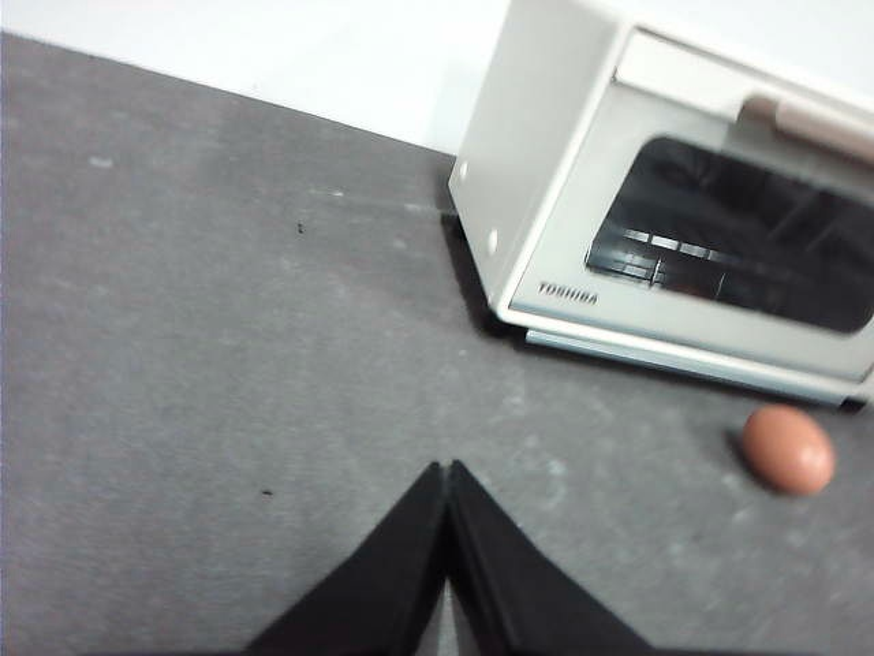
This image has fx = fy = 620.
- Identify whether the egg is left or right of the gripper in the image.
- right
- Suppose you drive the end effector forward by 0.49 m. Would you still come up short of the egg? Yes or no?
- no
